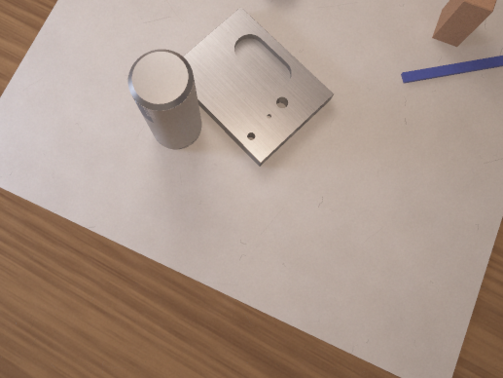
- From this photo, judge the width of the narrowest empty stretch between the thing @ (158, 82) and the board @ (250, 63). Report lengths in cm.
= 0.6
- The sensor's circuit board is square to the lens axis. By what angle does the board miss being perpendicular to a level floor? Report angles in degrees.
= 80
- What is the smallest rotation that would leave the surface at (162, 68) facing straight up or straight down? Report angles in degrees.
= 0
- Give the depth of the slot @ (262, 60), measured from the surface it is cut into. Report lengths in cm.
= 0.9
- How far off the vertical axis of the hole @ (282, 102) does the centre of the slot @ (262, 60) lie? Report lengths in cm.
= 5.1
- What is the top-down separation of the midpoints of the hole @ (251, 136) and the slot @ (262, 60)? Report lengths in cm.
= 8.4
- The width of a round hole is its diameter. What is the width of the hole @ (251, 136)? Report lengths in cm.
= 0.8
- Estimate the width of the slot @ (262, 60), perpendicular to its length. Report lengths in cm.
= 3.4
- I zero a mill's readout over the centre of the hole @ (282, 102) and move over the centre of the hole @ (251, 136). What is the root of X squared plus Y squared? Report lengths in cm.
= 4.9
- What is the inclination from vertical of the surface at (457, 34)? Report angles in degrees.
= 0
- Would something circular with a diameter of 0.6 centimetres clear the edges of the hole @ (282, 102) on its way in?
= yes
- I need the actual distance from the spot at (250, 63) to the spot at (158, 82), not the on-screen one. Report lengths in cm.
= 16.5
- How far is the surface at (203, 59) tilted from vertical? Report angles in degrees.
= 90
